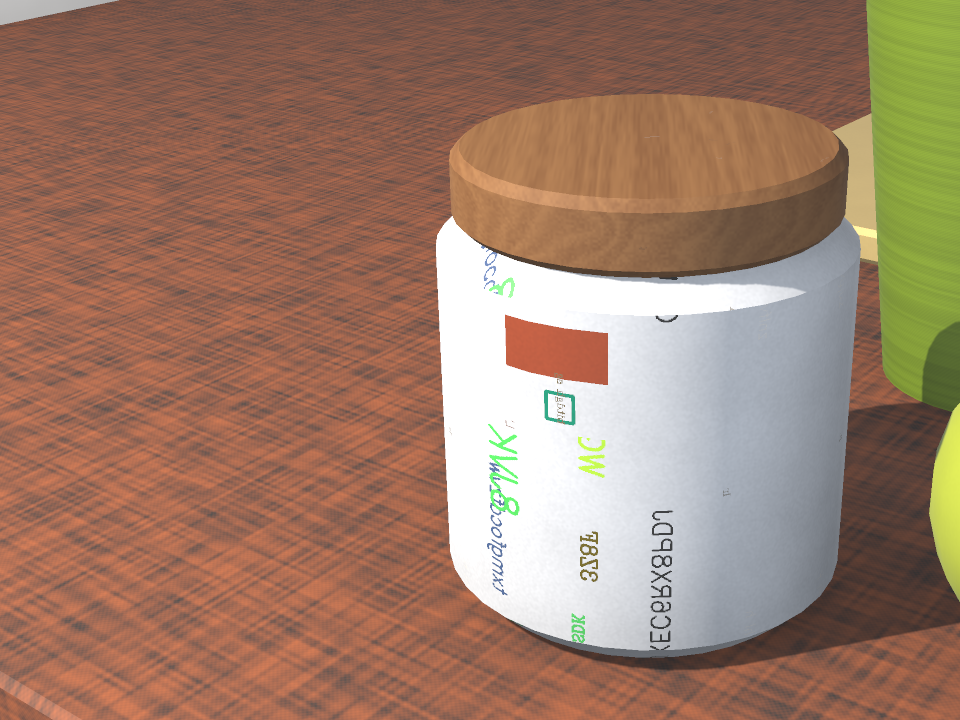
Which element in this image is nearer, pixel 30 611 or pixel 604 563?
pixel 604 563

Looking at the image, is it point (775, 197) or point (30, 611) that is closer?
point (775, 197)

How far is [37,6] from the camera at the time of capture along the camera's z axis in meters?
0.95

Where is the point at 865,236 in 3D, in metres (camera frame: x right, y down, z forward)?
(0.129, -0.041, 0.500)

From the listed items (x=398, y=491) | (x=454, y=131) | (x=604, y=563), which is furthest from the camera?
(x=454, y=131)

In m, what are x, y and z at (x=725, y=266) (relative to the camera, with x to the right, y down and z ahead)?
(0.044, -0.017, 0.268)

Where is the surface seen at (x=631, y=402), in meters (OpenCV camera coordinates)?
(0.028, 0.008, 0.275)

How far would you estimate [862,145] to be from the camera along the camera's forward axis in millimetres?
590

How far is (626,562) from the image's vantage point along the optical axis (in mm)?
289

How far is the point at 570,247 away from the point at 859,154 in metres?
0.34

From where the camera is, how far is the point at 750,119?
1.016 ft

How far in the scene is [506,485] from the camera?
295mm

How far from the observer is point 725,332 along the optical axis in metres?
0.27

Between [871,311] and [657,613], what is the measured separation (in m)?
0.20

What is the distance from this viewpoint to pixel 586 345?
0.27 meters

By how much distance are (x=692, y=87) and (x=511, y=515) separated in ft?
1.56

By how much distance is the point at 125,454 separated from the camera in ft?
1.29

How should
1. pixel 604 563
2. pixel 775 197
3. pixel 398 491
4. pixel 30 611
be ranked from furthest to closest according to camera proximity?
pixel 398 491 → pixel 30 611 → pixel 604 563 → pixel 775 197

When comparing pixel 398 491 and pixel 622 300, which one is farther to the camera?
pixel 398 491

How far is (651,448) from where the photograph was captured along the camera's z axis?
10.94 inches

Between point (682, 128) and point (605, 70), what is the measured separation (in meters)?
0.48

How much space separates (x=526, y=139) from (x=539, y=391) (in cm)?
5.4
